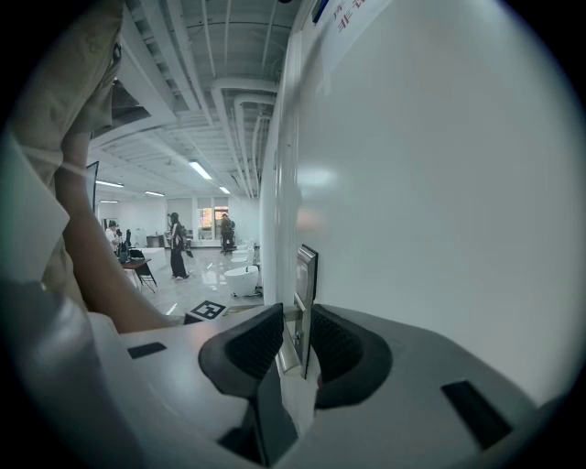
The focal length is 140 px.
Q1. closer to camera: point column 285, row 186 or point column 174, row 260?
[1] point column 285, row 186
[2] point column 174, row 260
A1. [1]

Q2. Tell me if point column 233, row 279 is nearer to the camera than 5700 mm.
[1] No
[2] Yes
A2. [2]

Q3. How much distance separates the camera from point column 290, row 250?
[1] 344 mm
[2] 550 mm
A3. [1]

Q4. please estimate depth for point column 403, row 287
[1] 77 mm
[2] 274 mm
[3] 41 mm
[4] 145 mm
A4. [1]

